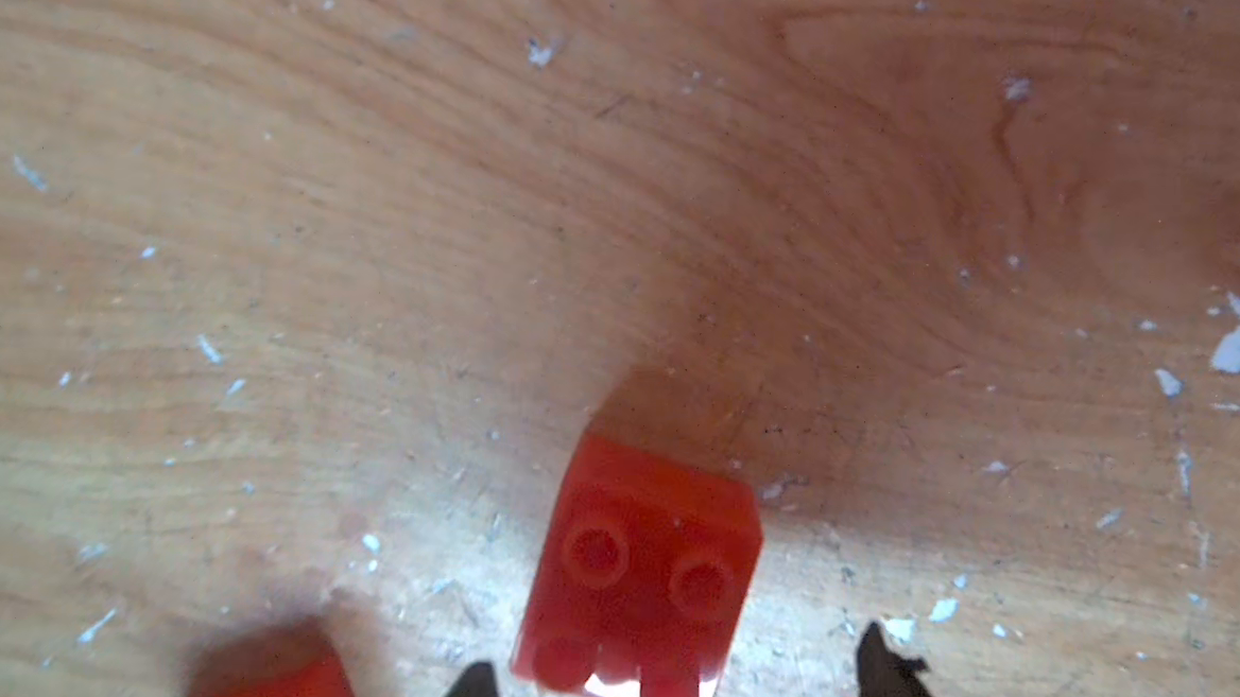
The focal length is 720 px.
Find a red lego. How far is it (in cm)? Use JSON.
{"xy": [654, 541], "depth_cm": 10.5}
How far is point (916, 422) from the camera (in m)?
0.12
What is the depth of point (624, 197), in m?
0.12
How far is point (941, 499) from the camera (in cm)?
12.5
